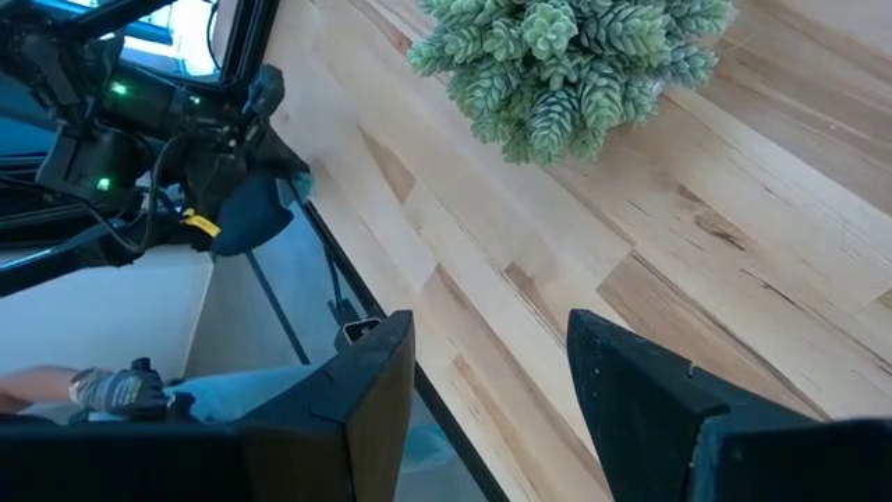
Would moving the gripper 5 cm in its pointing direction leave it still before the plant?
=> yep
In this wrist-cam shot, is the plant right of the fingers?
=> yep
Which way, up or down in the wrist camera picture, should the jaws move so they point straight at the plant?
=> up
